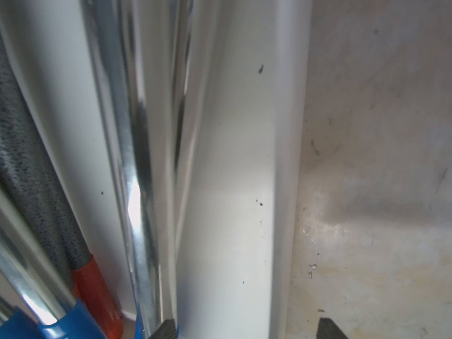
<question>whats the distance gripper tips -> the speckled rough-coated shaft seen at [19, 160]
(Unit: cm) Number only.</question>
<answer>16.4</answer>
